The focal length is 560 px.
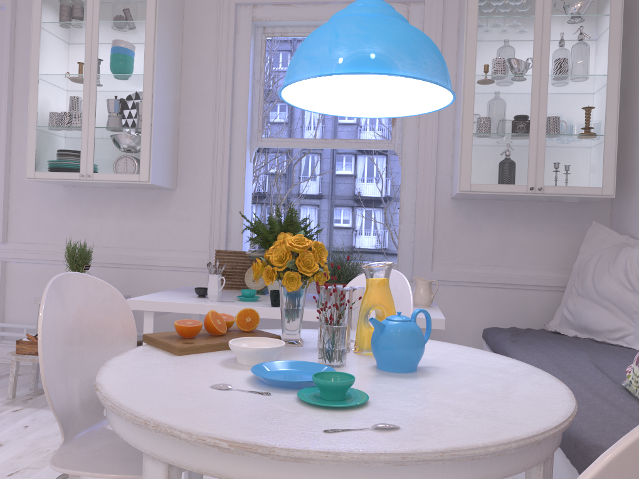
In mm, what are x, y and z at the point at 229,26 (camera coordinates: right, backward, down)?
(-592, -3670, -1409)

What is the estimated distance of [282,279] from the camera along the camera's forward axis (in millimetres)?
1574

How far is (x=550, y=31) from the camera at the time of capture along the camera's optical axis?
301 centimetres

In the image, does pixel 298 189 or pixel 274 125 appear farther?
pixel 298 189

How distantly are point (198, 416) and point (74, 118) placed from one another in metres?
2.91

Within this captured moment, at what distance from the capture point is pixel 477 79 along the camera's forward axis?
3.06 metres

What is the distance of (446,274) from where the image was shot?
3.45 metres

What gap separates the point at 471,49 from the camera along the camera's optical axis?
10.1 ft

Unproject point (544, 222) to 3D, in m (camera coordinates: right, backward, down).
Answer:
(1.37, -3.39, -0.11)

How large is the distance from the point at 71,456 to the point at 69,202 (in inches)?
115

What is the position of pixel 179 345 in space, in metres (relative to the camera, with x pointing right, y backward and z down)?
(-0.38, -1.50, 0.28)

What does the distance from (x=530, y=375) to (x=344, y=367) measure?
0.48 m

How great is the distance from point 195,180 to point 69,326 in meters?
2.37

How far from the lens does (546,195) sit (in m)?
3.02

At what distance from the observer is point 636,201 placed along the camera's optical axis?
2992 millimetres

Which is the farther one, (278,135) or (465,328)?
(278,135)

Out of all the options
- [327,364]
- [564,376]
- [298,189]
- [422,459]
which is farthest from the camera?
[298,189]

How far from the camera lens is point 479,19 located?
10.0 ft

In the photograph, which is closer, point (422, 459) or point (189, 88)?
point (422, 459)

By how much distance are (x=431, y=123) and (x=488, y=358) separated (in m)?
2.16

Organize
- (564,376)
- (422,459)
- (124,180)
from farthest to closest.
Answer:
(124,180) → (564,376) → (422,459)

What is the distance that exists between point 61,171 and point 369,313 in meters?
2.58

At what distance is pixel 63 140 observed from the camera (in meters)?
3.41
